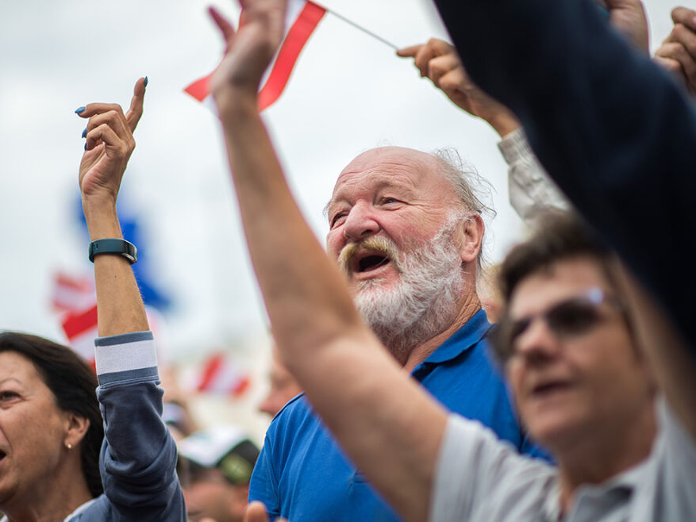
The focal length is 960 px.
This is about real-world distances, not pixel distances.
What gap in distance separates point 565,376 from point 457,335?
1556 millimetres

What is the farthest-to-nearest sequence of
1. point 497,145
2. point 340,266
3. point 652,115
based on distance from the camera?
1. point 340,266
2. point 497,145
3. point 652,115

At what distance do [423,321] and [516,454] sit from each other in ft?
4.68

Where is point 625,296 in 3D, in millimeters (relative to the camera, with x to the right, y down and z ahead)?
(460, 59, 1605)

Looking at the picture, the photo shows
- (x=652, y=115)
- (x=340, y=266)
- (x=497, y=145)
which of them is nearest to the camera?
(x=652, y=115)

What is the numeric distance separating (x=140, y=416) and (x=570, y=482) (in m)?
1.62

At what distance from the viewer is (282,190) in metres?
1.69

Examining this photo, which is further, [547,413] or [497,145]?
[497,145]

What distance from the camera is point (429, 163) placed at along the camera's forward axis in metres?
3.68

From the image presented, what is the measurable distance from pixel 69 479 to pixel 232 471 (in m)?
2.06

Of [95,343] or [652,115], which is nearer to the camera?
[652,115]

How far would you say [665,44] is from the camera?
2456mm

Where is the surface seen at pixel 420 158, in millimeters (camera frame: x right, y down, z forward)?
(276, -394, 3697)

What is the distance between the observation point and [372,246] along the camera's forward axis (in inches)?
136

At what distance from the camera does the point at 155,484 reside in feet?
9.72

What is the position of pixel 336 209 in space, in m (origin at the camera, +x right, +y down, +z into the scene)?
(-0.04, -0.20, 3.62)

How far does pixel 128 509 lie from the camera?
2.96m

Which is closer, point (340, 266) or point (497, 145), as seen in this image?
point (497, 145)

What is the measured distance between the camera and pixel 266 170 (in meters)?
1.68

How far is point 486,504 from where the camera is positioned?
1680mm

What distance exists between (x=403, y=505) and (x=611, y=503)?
348 mm

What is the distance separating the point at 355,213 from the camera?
11.5 feet

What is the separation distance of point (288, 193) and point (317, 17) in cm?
202
